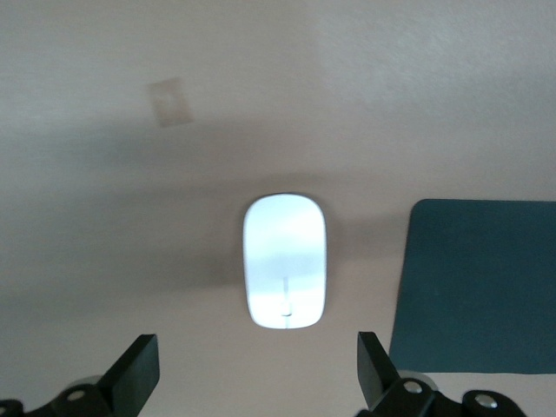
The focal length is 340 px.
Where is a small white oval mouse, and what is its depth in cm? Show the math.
Pixel: (284, 228)
Opposite edges: (244, 261), (326, 261)
Size in the image = 326 - 244 = 82 px
Real size: about 6.1 cm
Depth = focal length * real size / size in the image = 340 * 6.1 / 82 = 25.3 cm
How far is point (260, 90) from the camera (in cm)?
22.4
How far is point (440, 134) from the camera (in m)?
0.24
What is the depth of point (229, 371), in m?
0.30
